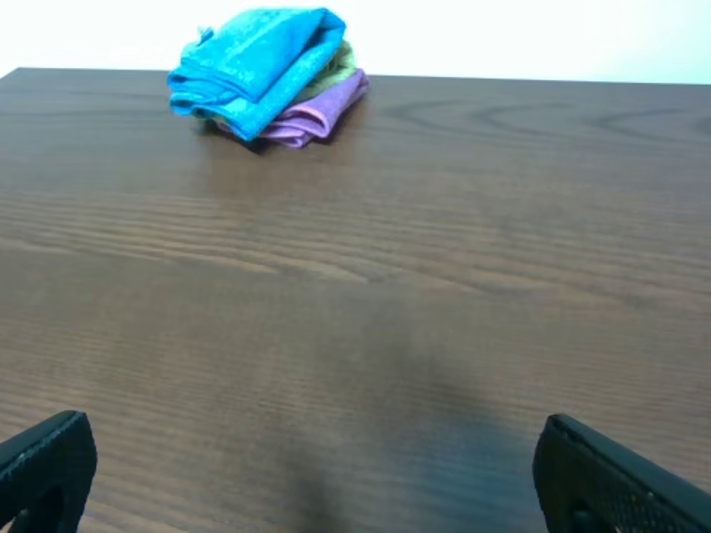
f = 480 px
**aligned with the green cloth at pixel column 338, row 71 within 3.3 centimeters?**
no

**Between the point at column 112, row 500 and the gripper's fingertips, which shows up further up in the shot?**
the gripper's fingertips

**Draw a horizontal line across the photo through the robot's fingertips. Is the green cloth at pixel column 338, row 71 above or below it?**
above

